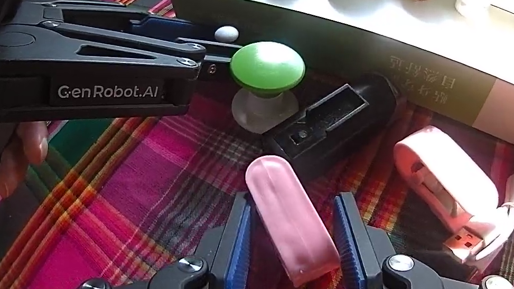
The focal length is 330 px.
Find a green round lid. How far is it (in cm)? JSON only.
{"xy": [262, 67], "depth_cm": 13.7}
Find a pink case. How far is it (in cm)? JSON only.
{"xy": [297, 232], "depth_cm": 10.0}
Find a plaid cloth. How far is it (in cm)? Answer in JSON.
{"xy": [133, 220], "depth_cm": 13.0}
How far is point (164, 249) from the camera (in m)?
0.12
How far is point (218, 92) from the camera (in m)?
0.18
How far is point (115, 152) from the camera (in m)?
0.15
